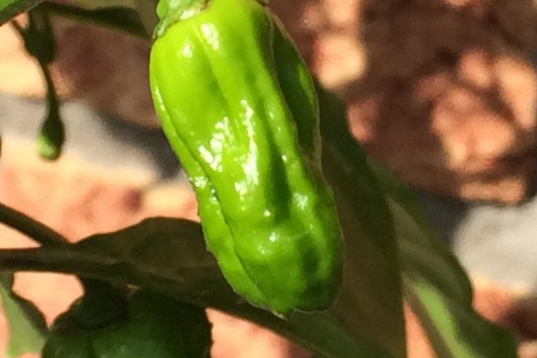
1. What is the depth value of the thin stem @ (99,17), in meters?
0.252 m
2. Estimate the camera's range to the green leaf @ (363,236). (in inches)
8.6 in
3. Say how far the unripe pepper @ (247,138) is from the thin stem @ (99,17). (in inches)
3.4 in
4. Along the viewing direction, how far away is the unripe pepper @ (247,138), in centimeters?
17.2 cm
